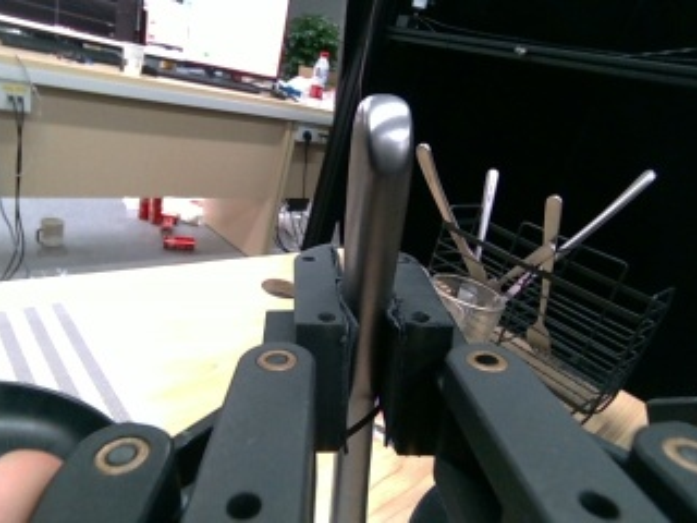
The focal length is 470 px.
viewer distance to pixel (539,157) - 1.293m
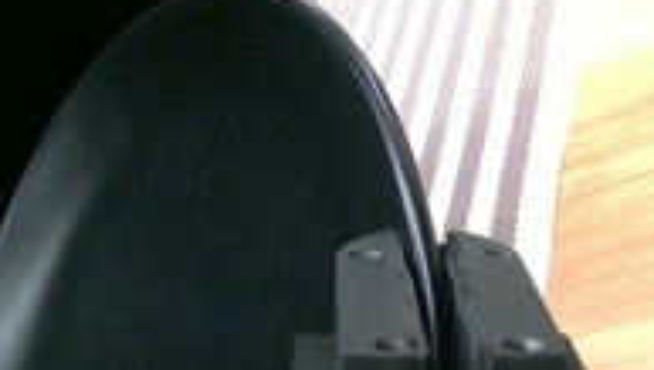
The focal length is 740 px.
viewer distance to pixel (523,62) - 0.307m
